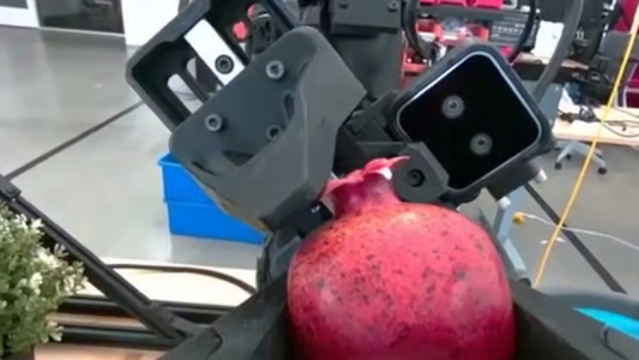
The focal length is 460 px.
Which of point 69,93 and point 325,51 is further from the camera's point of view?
point 69,93

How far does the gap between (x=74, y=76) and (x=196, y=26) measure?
17.580ft

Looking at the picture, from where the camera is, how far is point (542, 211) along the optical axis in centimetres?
298.4

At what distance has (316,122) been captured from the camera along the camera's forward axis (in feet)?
0.366

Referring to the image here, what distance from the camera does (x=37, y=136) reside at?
345.3 cm

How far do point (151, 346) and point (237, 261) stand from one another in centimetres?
168.9

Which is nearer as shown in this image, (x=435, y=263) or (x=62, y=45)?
(x=435, y=263)

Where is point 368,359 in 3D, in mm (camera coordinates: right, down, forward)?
(8, 31, 75)

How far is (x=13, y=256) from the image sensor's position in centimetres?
43.3

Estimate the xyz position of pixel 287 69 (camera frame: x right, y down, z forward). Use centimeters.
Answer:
(-0.9, -3.3, 13.8)

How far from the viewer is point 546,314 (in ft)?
0.247

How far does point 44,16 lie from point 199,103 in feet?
21.425

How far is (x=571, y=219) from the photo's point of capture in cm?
290.0

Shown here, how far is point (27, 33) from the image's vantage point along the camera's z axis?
568.4cm

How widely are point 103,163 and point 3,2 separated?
12.284ft

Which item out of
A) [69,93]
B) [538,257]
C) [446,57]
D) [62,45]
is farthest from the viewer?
[62,45]

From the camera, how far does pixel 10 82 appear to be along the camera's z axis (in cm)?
450.6

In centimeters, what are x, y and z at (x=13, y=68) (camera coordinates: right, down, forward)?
(-312.9, -113.3, 486.1)

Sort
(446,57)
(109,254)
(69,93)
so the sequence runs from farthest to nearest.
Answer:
1. (69,93)
2. (109,254)
3. (446,57)

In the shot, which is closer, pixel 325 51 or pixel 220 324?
pixel 220 324

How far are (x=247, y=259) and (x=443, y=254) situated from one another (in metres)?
2.234

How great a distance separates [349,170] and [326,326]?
0.092 m

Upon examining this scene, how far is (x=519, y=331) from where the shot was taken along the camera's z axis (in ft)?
0.259
